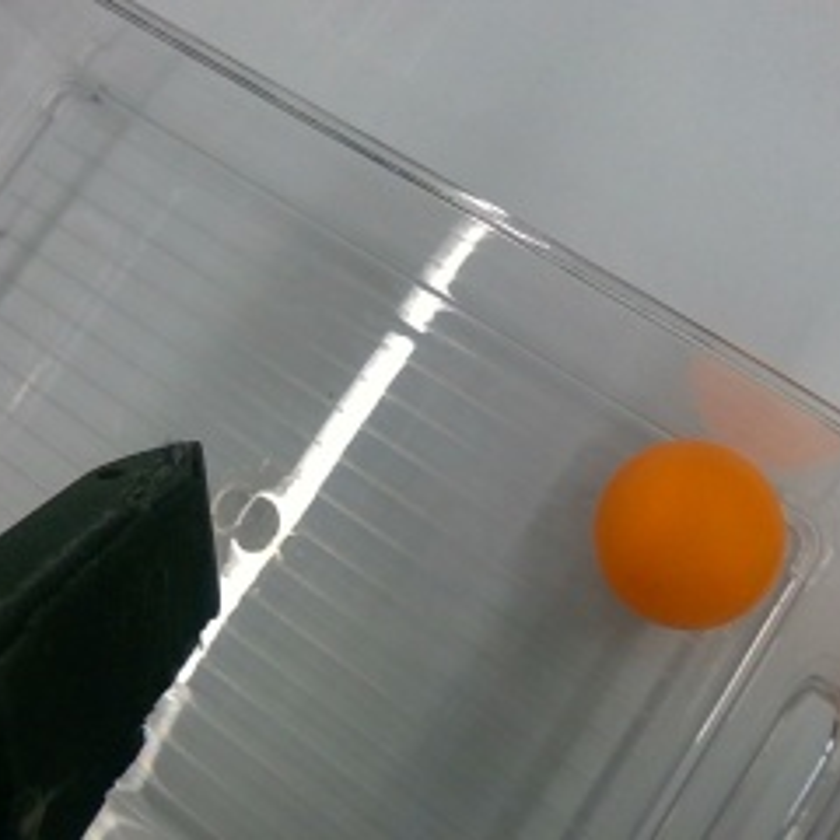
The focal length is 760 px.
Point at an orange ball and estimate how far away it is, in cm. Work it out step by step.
Pixel: (691, 516)
Edge pixels: (623, 468), (757, 601)
Size in the image = √((757 - 623)² + (601 - 468)²) = 189 px
Real size ≈ 3.9 cm
Distance = focal length × real size / size in the image = 760 × 3.9 / 189 = 15.7 cm
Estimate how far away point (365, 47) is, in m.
0.225
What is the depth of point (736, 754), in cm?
18.5
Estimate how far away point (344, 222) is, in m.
0.216
